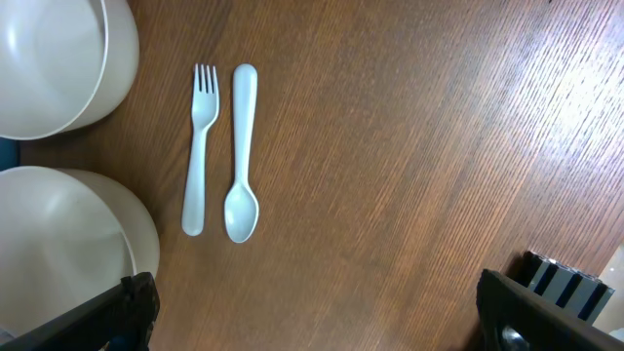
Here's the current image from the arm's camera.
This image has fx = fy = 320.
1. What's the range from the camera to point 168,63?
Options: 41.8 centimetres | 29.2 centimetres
29.2 centimetres
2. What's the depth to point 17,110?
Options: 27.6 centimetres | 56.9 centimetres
27.6 centimetres
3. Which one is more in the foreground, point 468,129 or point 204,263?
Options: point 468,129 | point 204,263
point 468,129
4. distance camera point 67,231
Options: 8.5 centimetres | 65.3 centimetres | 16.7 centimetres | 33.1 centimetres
33.1 centimetres
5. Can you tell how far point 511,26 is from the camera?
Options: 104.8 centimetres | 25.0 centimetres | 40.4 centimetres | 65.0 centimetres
25.0 centimetres
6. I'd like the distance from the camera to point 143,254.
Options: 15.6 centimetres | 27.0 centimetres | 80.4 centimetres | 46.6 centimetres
27.0 centimetres
